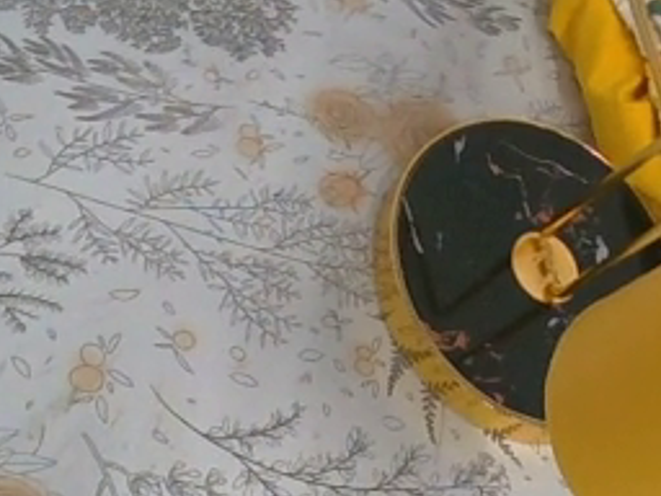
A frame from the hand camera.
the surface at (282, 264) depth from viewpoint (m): 0.43
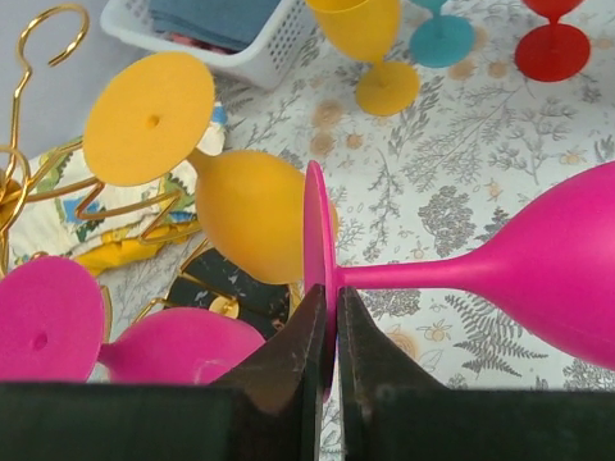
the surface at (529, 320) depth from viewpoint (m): 0.16
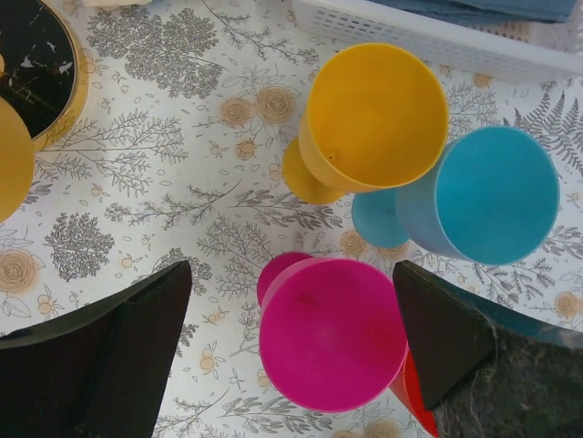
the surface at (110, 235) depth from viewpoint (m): 0.33
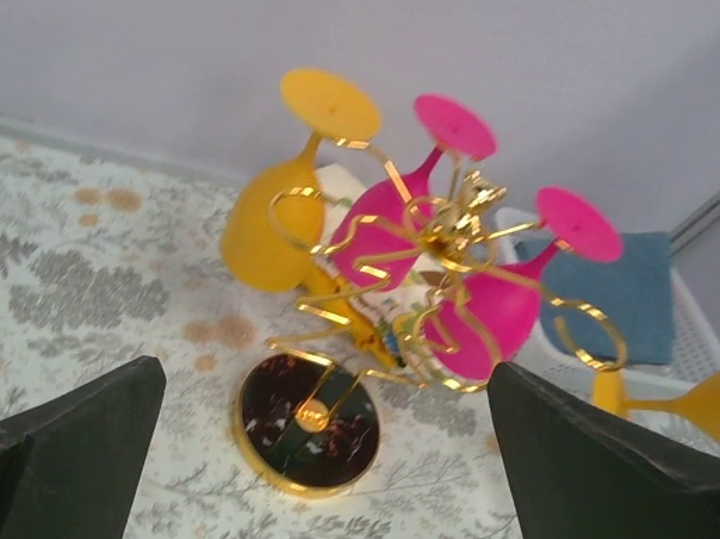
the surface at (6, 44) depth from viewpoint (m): 0.59
